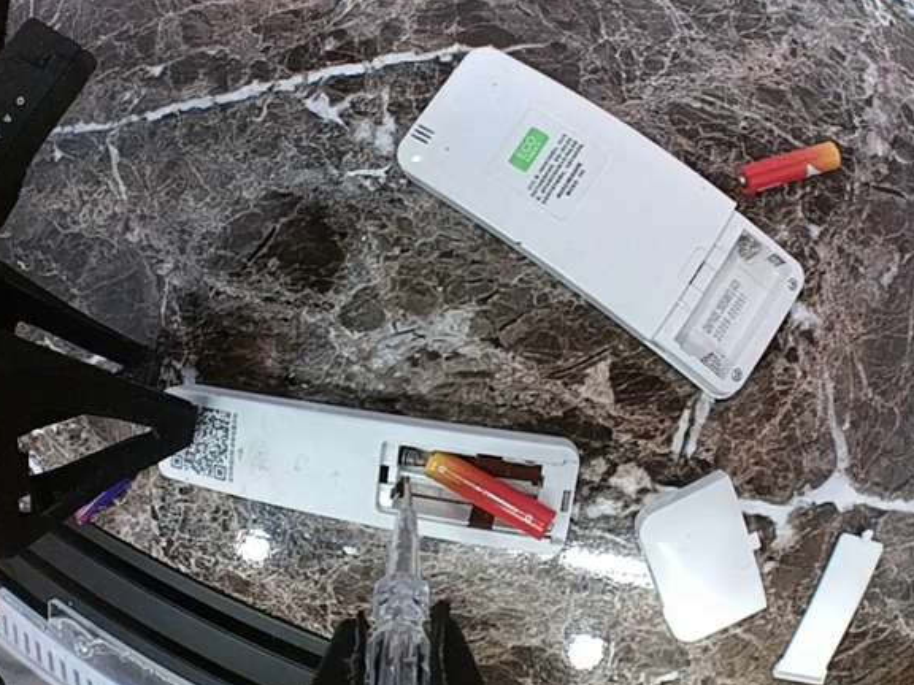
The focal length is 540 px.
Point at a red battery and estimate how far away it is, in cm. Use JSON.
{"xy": [486, 492], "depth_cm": 15.6}
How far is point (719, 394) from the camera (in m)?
0.153
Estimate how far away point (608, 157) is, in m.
0.152
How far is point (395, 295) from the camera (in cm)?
18.8
